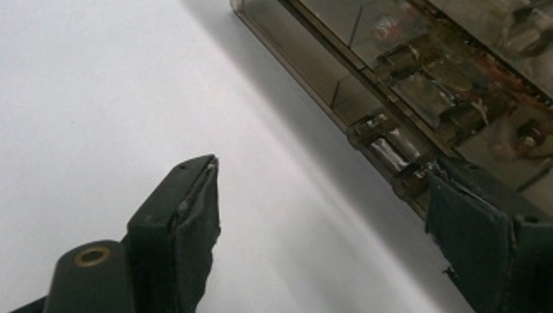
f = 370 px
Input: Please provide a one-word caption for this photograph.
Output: Gripper
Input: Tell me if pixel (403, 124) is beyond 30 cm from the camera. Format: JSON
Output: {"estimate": false}
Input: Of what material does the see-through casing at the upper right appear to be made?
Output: Transparent, tinted plastic
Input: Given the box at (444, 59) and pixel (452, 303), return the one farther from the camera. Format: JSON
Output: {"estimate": "pixel (452, 303)"}
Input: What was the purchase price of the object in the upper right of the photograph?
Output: The price of that object cannot be determined from the photograph.
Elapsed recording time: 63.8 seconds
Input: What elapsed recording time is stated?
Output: The stated elapsed recording time is 63.8 seconds.
